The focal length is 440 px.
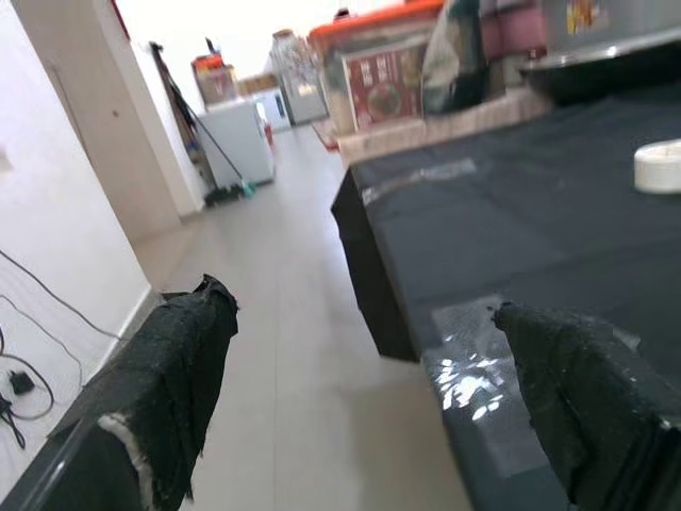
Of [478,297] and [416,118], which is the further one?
[416,118]

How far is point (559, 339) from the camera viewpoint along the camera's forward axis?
0.080 meters

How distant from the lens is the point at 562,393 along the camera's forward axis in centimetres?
7.9

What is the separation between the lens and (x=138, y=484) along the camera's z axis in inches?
2.47

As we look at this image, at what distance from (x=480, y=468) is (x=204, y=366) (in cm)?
17.8

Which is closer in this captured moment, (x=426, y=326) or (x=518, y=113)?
(x=426, y=326)

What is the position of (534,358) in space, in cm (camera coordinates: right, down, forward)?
(3.8, 2.1, 8.9)

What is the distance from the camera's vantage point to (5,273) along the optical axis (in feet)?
4.130

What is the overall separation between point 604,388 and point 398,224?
454 mm

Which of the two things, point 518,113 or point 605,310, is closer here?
point 605,310

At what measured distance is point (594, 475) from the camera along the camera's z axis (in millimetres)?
70

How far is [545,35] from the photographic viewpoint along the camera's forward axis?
3.248 feet

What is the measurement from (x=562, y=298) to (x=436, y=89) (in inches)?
36.08

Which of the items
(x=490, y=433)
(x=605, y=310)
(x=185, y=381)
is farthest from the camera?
(x=605, y=310)

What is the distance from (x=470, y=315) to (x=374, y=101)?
92.6cm

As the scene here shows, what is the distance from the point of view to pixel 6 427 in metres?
1.123

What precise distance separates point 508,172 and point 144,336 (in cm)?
58.7

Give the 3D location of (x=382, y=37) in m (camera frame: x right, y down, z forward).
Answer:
(0.090, -0.541, 1.084)

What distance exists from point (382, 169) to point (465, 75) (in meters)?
0.540

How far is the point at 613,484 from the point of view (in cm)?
6.6

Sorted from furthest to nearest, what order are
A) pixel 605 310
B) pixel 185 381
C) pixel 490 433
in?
pixel 605 310 > pixel 490 433 > pixel 185 381

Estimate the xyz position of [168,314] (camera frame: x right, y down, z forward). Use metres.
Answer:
(-0.033, 0.011, 0.082)

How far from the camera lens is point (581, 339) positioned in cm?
7.5
